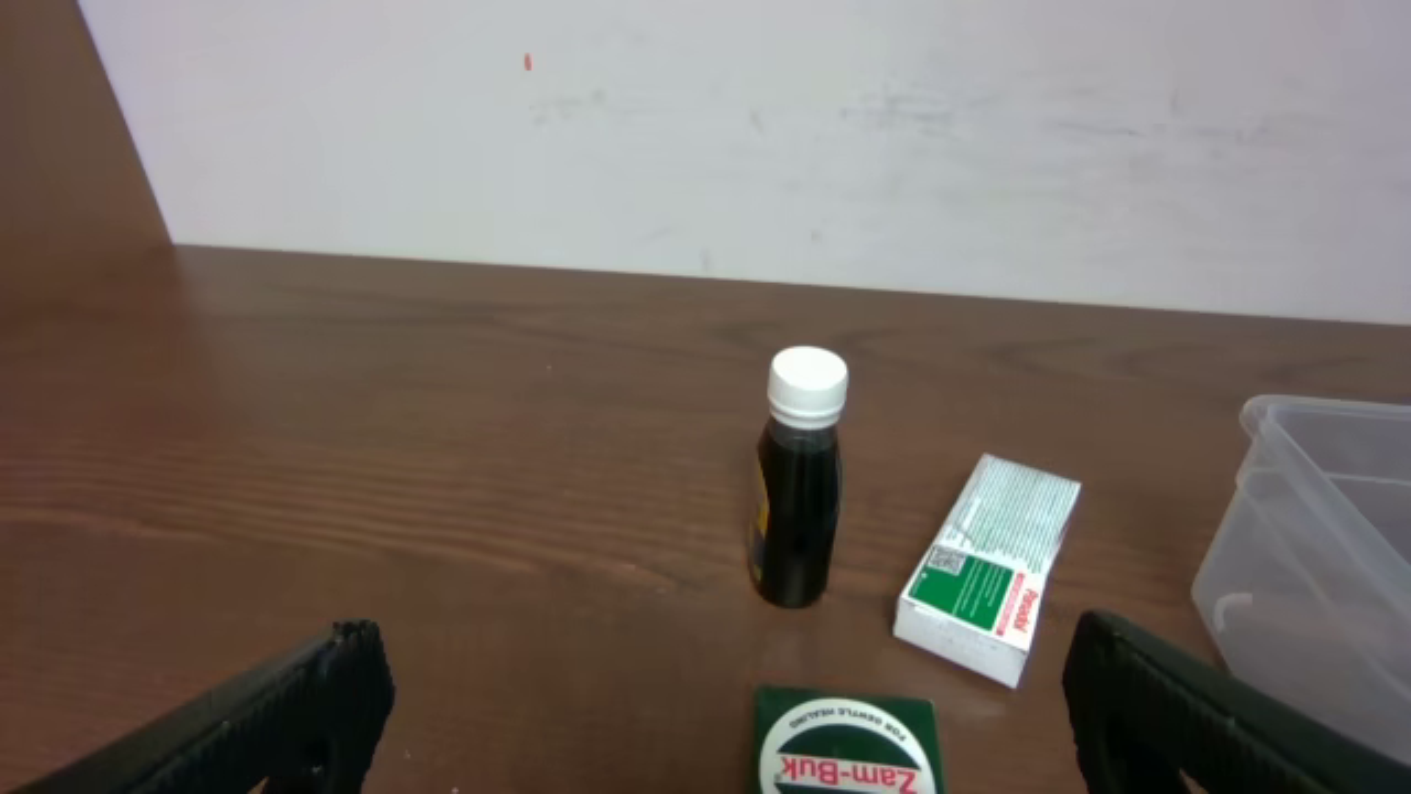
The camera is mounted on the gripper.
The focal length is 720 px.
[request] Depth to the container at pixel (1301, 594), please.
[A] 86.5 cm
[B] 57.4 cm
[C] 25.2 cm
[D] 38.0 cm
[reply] [C] 25.2 cm
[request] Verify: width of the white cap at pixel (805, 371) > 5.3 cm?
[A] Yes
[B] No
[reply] [B] No
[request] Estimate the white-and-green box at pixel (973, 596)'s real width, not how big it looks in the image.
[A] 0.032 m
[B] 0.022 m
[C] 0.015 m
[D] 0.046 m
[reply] [D] 0.046 m
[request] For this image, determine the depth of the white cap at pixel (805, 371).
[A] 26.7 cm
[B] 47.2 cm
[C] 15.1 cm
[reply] [A] 26.7 cm
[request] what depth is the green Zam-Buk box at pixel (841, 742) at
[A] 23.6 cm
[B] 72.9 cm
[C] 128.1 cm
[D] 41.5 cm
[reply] [A] 23.6 cm
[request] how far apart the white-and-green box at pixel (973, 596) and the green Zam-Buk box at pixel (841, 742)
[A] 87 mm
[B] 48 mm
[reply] [A] 87 mm
